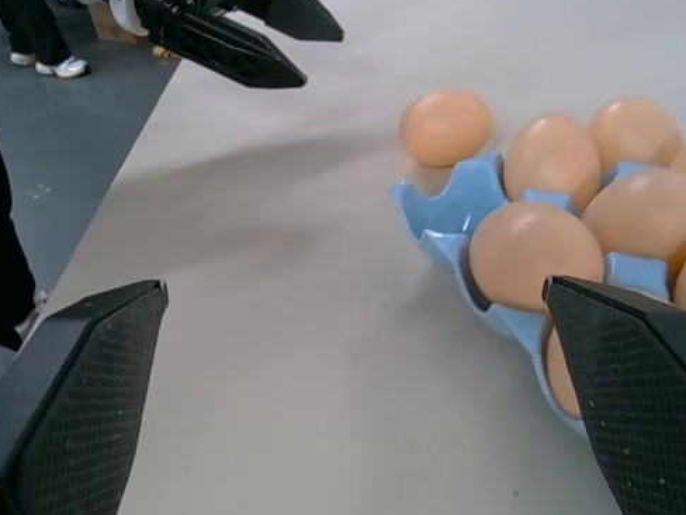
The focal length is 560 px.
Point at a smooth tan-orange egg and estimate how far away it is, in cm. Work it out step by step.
Location: (525, 244)
Edge pixels: (477, 284), (584, 225)
Apparent size = √((584 − 477)² + (284 − 225)²) = 122 px
Physical size ≈ 4.1 cm
Distance from the camera = focal length × physical size ÷ apparent size = 560 × 4.1 ÷ 122 = 18.8 cm
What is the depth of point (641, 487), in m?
0.07
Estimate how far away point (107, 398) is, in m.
0.07
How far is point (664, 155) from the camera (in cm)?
24.7
